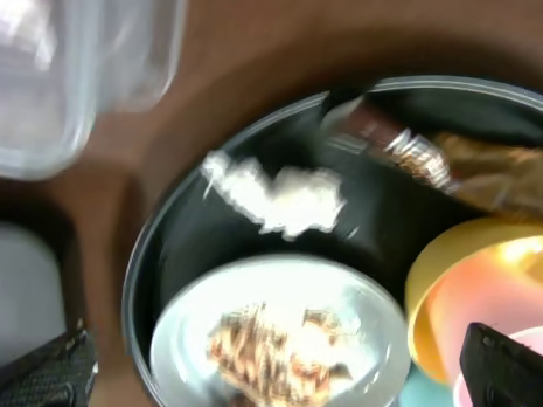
<question>Moving the center of a region of interest from the brown wrapper seen at (493, 170) over to the crumpled white tissue seen at (282, 200), is the horizontal move to the right or left?</question>
<answer>Left</answer>
<question>Measuring horizontal pixel position from the image's left edge, is the brown wrapper seen at (493, 170) farther from that edge than the crumpled white tissue seen at (282, 200)?</question>
<answer>Yes</answer>
